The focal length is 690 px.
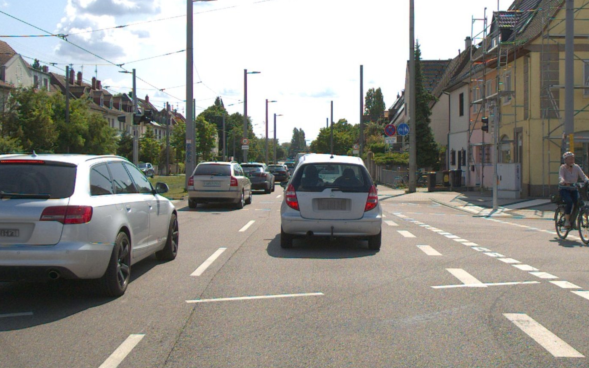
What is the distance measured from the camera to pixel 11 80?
6854 centimetres

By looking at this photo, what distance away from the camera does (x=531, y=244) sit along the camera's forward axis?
1263 cm

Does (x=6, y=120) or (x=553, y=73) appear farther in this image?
(x=6, y=120)

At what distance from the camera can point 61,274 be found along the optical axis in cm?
620

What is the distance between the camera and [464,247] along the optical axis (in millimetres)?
11881

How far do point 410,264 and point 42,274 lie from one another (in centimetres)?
539

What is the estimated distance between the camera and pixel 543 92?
1126 inches

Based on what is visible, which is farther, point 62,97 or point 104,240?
point 62,97

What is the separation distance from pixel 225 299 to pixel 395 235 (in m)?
7.25

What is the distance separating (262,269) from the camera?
9.22 metres

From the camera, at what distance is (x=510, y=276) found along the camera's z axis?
900 cm

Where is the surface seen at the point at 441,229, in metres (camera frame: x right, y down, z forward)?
(3.28, 0.97, 15.27)

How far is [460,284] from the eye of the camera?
8304mm

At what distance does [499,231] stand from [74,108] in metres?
64.1

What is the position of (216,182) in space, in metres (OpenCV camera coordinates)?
(-2.38, -0.03, 21.18)

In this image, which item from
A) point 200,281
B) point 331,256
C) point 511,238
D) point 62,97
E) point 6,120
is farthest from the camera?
point 62,97

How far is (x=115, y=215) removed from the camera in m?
7.24

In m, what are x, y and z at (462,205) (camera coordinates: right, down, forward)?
(6.17, 0.77, 25.11)

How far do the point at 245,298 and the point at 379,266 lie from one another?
2972 mm

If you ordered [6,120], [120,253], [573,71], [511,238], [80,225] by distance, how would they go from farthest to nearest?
[6,120] > [573,71] > [511,238] > [120,253] > [80,225]

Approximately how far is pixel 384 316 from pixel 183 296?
218 cm

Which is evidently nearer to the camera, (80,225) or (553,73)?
(80,225)

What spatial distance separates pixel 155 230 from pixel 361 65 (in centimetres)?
6165
